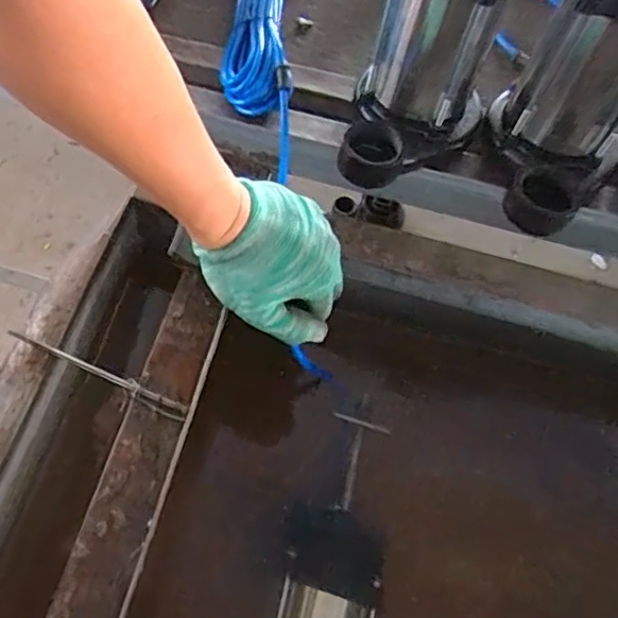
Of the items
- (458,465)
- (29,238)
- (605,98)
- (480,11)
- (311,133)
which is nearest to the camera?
(480,11)

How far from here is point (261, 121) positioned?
0.599 metres

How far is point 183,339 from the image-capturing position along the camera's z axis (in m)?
0.500

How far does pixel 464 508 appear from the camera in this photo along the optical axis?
0.663 m

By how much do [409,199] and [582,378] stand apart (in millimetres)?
228

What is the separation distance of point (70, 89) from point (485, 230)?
1.514ft

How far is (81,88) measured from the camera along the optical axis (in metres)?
0.291

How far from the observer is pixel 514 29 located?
0.736 meters

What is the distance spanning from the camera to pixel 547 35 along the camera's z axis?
20.32 inches

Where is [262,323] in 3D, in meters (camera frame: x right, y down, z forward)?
(-0.034, 0.009, 0.453)

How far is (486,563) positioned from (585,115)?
1.377 feet

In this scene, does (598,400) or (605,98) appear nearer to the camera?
(605,98)

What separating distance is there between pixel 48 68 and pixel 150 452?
0.284 metres

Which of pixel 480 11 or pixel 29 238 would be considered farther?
pixel 29 238

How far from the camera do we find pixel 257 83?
1.924 ft

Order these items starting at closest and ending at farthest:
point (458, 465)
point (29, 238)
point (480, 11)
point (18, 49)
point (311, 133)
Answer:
point (18, 49) < point (480, 11) < point (311, 133) < point (458, 465) < point (29, 238)

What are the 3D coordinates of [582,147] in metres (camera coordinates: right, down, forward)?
(0.239, -0.145, 0.572)

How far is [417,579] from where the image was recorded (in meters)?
0.656

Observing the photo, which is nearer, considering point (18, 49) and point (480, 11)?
point (18, 49)

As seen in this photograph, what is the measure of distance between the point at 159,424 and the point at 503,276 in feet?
1.029

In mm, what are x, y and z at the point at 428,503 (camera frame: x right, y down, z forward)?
(116, 192, 674)

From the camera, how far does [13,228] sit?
1.433 meters

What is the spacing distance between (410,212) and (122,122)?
0.391 meters
